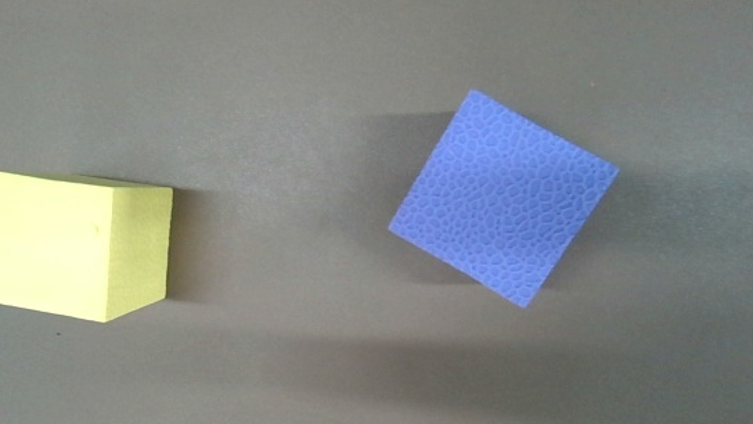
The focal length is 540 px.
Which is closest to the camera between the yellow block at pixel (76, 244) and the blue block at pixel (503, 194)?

blue block

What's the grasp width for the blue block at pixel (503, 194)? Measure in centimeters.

5.9

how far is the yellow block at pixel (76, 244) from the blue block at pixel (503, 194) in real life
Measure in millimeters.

176

